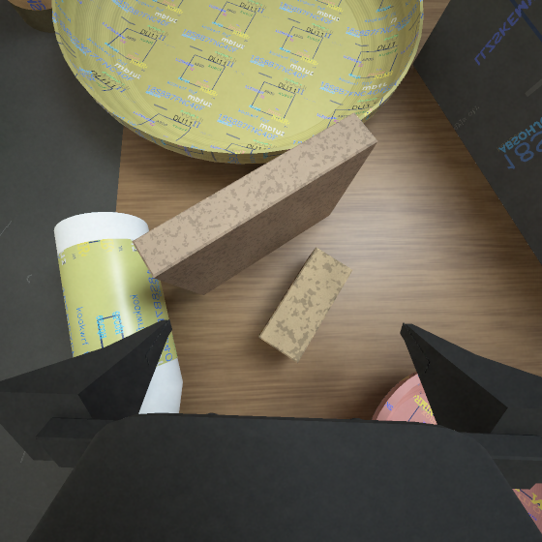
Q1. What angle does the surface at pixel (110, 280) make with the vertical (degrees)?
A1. 66

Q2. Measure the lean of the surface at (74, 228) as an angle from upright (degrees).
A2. 84

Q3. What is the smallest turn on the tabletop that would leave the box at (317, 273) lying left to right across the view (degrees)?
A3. 57

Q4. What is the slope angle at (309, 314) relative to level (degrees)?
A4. 0

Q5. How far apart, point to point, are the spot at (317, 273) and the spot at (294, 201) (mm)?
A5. 50

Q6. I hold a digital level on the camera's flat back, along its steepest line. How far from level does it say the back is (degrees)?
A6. 11

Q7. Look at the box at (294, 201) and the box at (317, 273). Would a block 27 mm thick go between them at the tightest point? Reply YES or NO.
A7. NO

